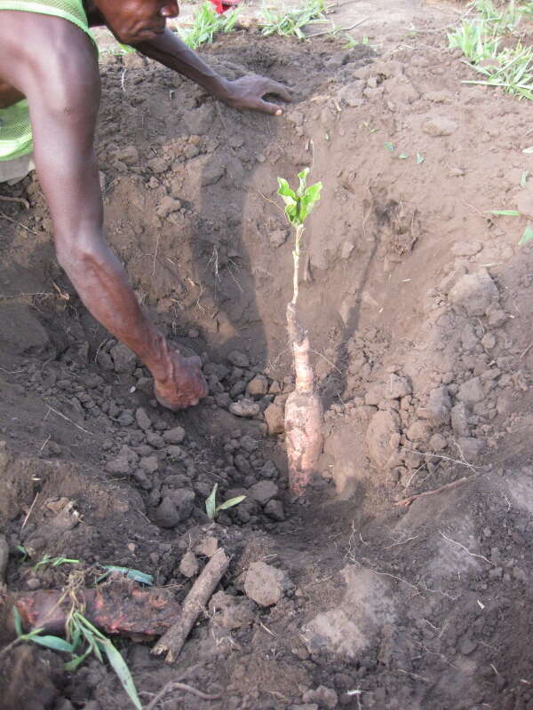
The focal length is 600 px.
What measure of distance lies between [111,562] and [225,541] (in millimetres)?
428

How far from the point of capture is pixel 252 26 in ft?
14.8

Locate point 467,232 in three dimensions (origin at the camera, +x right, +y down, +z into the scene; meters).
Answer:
(1.05, -0.64, 3.10)

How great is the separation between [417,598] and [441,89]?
298 centimetres

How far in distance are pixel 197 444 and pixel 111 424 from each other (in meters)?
0.47

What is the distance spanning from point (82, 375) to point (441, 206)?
2.09 meters

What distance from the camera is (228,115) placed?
3691 millimetres

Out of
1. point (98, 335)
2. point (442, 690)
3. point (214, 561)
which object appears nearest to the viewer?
point (442, 690)

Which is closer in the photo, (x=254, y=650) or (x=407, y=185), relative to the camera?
(x=254, y=650)

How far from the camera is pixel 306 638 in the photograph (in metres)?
1.87

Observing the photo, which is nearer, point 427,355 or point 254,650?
point 254,650

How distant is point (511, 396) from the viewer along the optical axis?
2.48m

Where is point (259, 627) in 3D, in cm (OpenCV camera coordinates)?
(-2, 87, 190)

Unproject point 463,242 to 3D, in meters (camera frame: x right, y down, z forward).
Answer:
(1.01, -0.57, 3.04)

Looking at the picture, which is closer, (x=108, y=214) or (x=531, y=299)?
(x=531, y=299)

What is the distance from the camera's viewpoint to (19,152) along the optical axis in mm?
2986

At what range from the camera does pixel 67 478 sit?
2188mm

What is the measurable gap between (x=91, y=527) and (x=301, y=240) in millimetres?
2152

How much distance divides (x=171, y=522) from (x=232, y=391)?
1.12 m

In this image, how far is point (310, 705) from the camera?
1.66 m

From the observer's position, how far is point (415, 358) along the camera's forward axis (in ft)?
9.15

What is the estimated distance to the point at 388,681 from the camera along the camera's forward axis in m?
1.76

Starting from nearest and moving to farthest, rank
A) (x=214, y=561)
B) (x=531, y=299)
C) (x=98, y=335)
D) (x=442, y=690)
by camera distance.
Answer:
(x=442, y=690) < (x=214, y=561) < (x=531, y=299) < (x=98, y=335)
